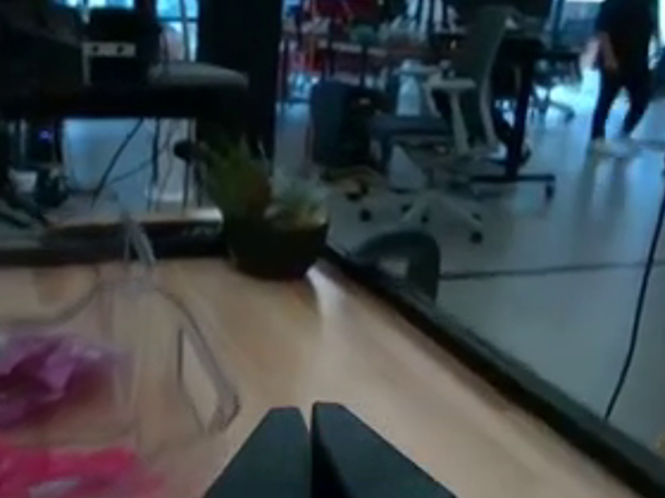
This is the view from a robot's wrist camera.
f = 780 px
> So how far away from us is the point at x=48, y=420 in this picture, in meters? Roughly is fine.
0.44 meters
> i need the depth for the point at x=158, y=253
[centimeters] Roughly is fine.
76 centimeters
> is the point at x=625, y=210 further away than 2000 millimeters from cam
yes
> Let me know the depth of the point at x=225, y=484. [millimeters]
77 millimeters
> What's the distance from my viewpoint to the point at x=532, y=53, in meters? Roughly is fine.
4.87 meters
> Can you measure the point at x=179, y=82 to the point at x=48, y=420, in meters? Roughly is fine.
0.73 meters
